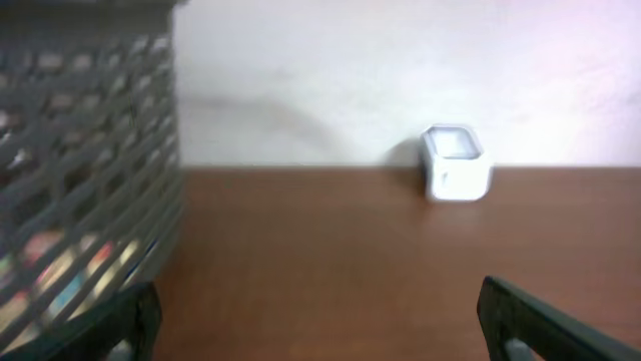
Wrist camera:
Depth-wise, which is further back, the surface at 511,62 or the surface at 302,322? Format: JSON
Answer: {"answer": "surface at 511,62"}
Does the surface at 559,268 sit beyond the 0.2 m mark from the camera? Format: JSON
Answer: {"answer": true}
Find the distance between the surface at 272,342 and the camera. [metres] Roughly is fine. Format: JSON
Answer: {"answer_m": 0.29}
